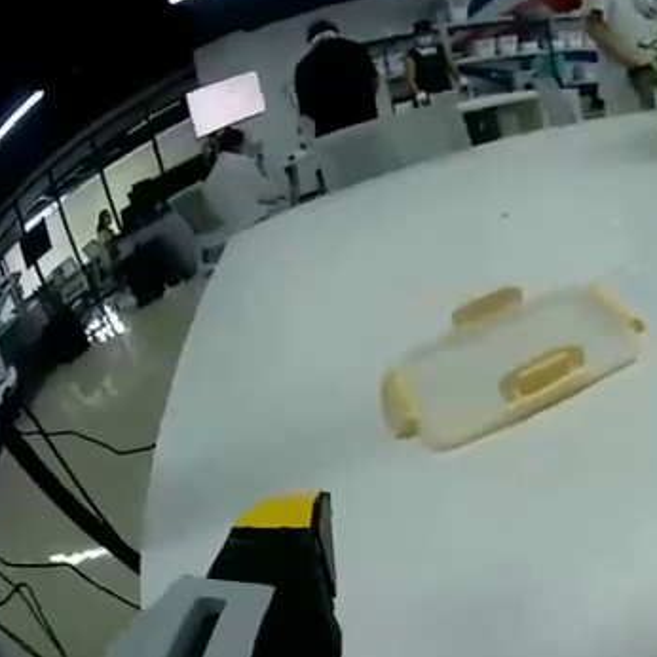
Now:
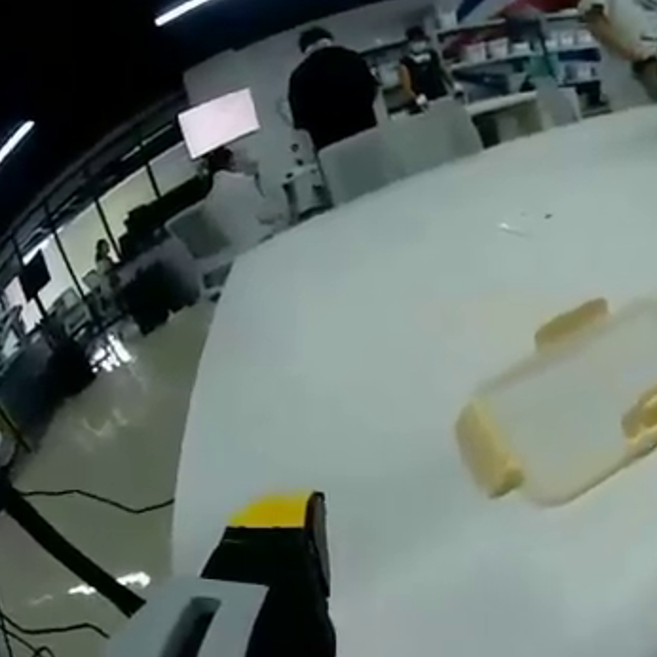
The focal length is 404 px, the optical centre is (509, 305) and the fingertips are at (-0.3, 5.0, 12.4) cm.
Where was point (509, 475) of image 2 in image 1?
[408, 423]
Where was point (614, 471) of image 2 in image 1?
[497, 429]
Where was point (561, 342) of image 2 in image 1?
[475, 323]
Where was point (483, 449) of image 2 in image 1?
[395, 402]
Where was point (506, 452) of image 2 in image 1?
[410, 405]
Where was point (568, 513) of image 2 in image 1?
[454, 458]
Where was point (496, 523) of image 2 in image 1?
[395, 459]
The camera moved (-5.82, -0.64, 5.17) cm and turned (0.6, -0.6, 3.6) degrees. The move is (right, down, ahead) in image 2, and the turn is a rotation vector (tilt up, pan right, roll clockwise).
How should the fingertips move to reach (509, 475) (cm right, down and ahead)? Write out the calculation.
Match in image 1: (408, 423)
Lens distortion: small
Without the rotation = (408, 423) rotated by (-0.6, 0.6, -3.6) degrees = (420, 433)
Disparity in x = 420 - 509 = -89 px
Pixels from centre = 420 - 509 = -89 px
Depth = (focal length * move right - pixels from centre * move ahead) / disparity = (404 * (-5.82) - (-89) * 5.17) / (-89) = (-2351.28 - (-460.13)) / (-89) = -1891.15 / (-89) = 21.2 cm
Right of the camera ~ 0.0 cm
Down from the camera ~ 9.6 cm
Offset = (right, down, depth) - fingertips = (0.0, 9.6, 21.2) - (-0.3, 5.0, 12.4) = (0.3, 4.6, 8.8) cm
Would closing now pinch that exact spot? no
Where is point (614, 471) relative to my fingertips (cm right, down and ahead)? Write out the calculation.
Match in image 1: (497, 429)
Lens distortion: too large to triangulate
Estimated depth ~ 20.0 cm
Right of the camera ~ 5.7 cm
Down from the camera ~ 9.0 cm
Offset = (right, down, depth) - fingertips = (5.7, 9.0, 20.0) - (-0.3, 5.0, 12.4) = (6.0, 4.0, 7.6) cm
Would closing now pinch that exact spot? no
